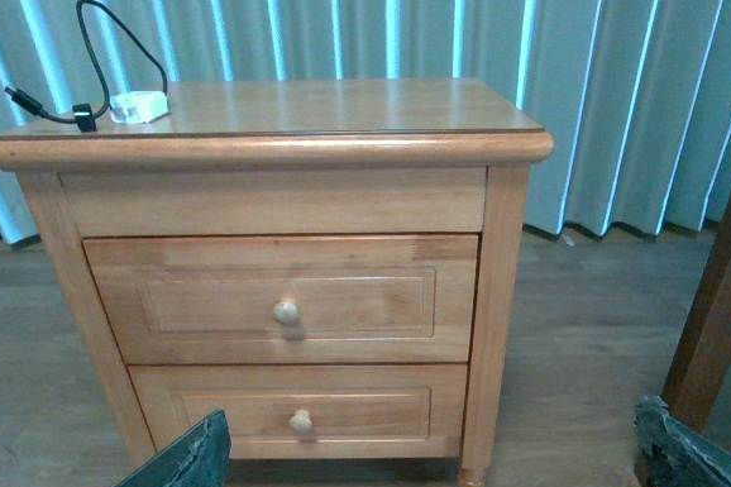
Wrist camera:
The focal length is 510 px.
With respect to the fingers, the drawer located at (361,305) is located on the left.
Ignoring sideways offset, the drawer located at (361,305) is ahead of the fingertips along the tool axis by 36.0 centimetres.
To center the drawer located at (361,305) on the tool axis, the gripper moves 3.3 centimetres left and 17.8 centimetres down.
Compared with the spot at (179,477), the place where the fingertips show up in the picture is higher.
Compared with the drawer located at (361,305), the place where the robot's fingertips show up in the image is lower.
